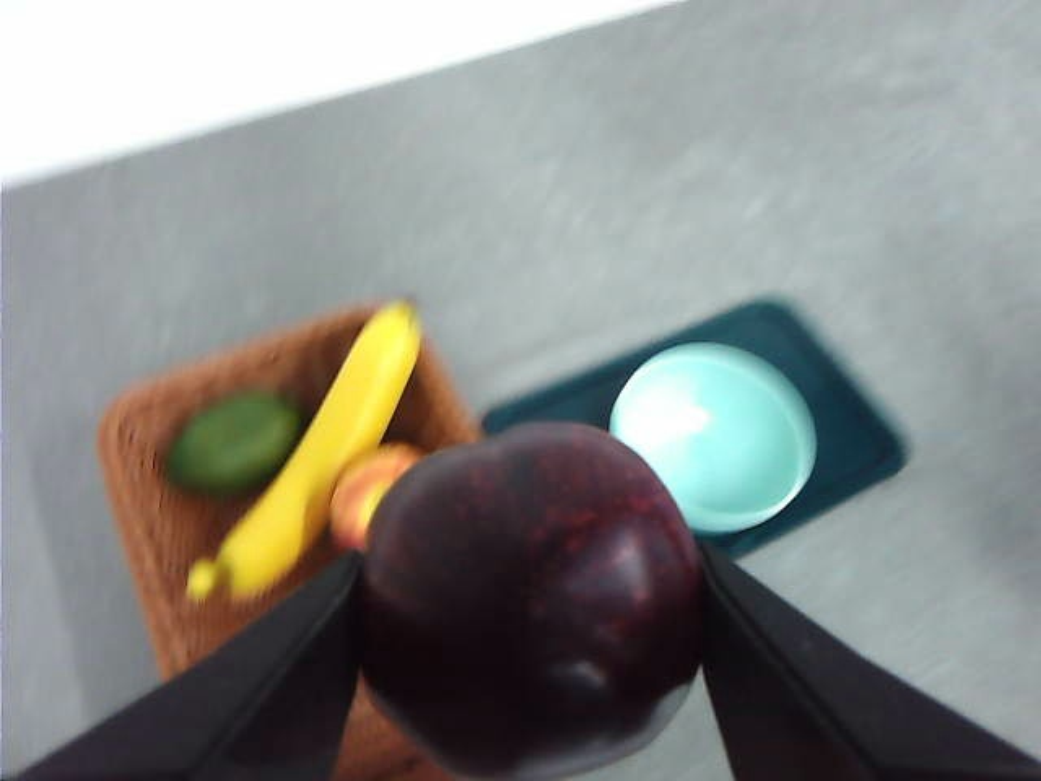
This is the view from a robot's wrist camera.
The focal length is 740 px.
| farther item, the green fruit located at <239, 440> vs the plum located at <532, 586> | green fruit |
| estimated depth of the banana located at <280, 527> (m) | 0.41 |
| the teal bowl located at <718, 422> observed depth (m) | 0.51 |
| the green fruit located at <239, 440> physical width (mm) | 54 |
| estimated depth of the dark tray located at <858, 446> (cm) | 52 |
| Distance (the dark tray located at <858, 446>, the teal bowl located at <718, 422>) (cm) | 10 |
